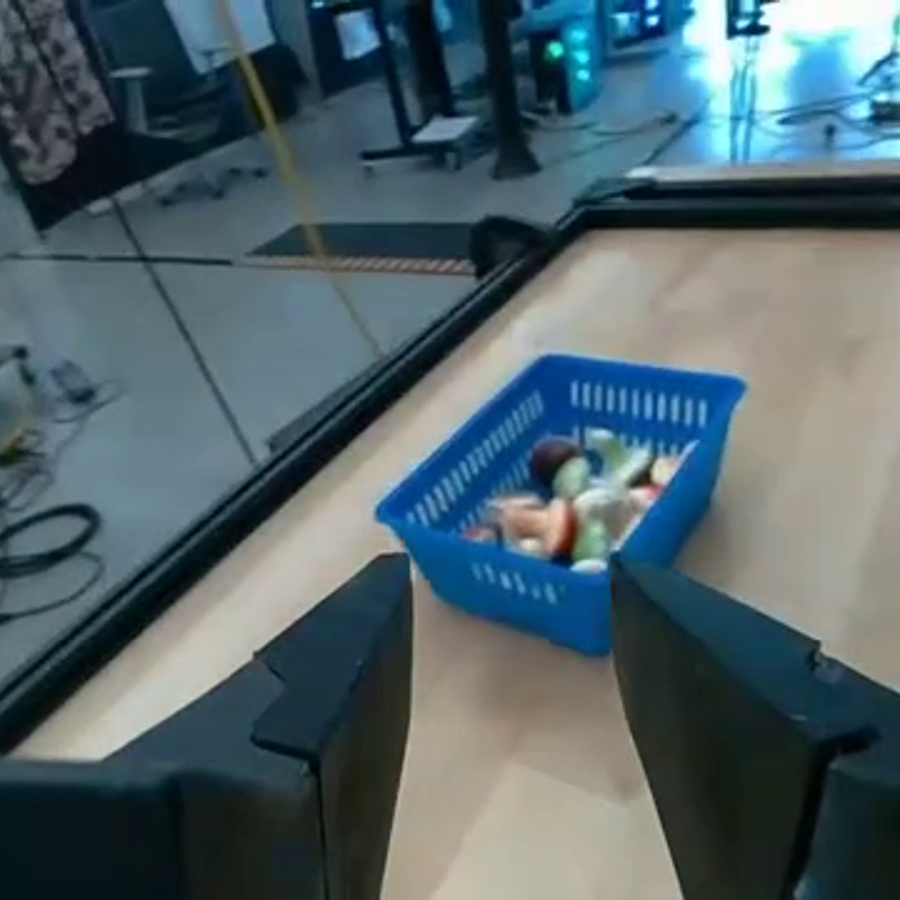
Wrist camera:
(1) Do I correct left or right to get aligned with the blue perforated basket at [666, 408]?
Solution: right
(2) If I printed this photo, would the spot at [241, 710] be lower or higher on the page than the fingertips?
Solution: lower
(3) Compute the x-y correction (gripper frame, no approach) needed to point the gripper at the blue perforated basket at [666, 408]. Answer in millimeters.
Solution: 104 mm to the right; 60 mm down
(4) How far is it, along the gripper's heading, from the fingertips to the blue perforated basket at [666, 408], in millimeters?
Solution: 294 mm
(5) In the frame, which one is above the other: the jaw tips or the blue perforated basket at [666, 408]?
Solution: the blue perforated basket at [666, 408]
